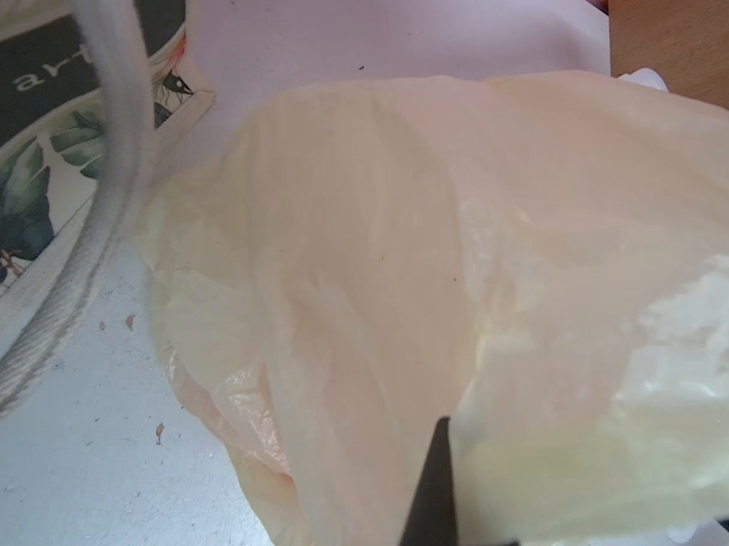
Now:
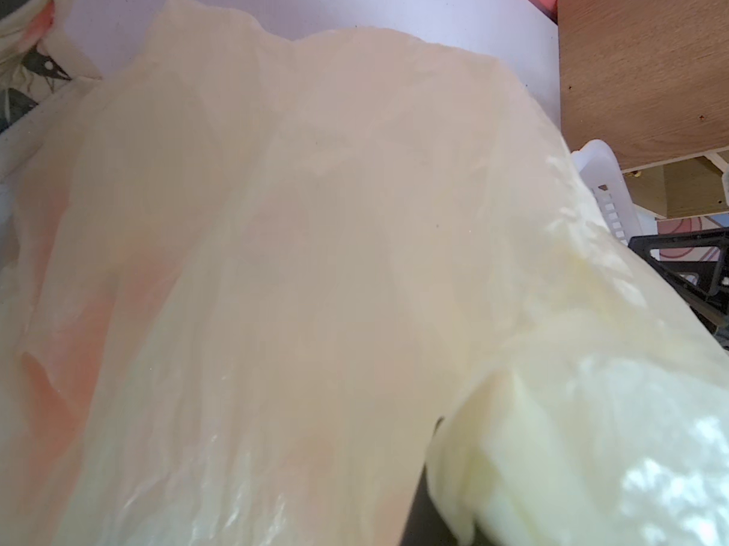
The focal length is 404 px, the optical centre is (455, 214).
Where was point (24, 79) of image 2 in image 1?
[163, 95]
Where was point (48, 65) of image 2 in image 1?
[179, 83]
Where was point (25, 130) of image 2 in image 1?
[165, 131]
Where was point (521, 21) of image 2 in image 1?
[569, 15]
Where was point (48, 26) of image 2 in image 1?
[181, 54]
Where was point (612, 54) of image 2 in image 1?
[663, 40]
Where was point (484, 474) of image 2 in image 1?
moved
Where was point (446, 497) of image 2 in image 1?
moved
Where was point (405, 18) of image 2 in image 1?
[454, 22]
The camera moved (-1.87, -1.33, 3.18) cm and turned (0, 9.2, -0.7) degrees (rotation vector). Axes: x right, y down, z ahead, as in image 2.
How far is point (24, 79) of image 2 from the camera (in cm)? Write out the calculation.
In image 1: (163, 95)
Lens distortion: small, but non-square pixels can throw off triangulation
Estimated depth ~ 18.5 cm
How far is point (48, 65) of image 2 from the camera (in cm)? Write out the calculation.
In image 1: (179, 83)
Lens distortion: small, but non-square pixels can throw off triangulation
Estimated depth ~ 19.3 cm
